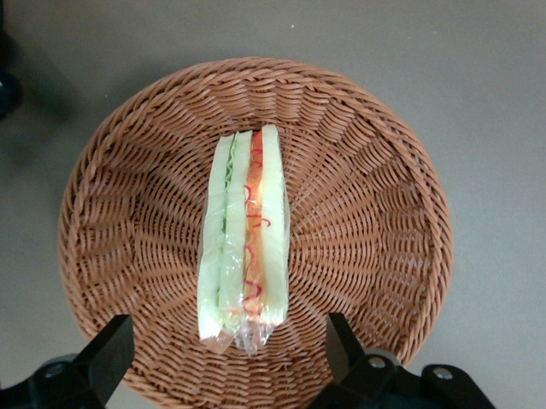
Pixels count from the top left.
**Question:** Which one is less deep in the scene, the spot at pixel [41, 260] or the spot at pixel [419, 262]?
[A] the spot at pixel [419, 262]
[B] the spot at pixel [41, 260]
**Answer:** A

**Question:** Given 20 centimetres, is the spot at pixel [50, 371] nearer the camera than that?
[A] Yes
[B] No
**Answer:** A

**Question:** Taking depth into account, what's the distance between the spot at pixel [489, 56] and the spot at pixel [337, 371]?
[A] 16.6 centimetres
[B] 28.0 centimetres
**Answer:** B

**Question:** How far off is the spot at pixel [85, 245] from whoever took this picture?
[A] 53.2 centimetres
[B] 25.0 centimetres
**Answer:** B

